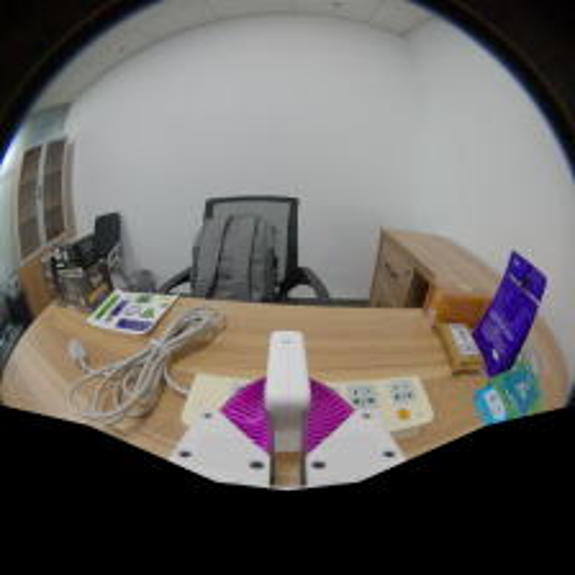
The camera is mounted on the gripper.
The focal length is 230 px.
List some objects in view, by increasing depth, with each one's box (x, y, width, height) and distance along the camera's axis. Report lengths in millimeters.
white power strip: [182, 375, 252, 64], 192 mm
coiled white cable: [67, 305, 159, 119], 235 mm
small brown box: [436, 321, 49, 54], 247 mm
small brown box: [424, 280, 69, 49], 322 mm
wooden cabinet: [367, 228, 134, 80], 779 mm
gray backpack: [190, 216, 87, 87], 786 mm
black office chair: [159, 195, 172, 110], 900 mm
black office chair: [95, 213, 33, 69], 1321 mm

